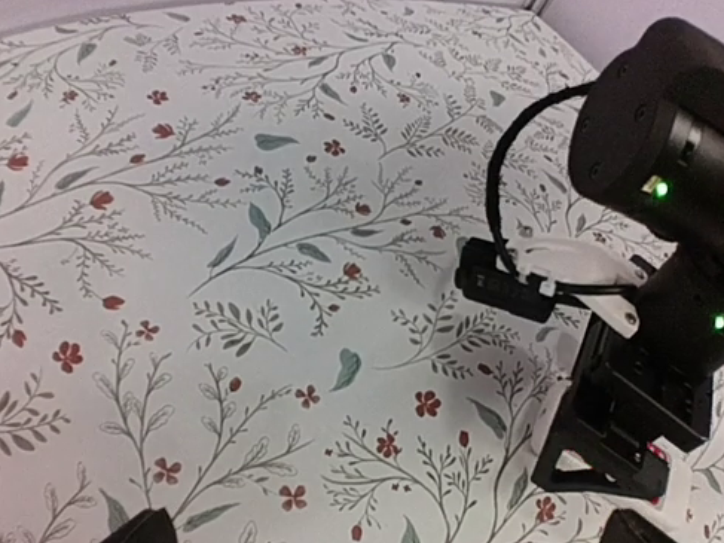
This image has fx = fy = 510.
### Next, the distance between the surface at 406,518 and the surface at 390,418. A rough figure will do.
It comes to 55 mm.

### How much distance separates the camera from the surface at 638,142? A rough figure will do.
I'd say 135 mm.

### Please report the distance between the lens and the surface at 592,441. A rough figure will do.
Estimated at 191 mm.

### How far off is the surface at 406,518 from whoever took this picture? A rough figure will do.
The surface at 406,518 sits about 238 mm away.

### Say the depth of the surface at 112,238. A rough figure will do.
The camera is 276 mm from the surface at 112,238.

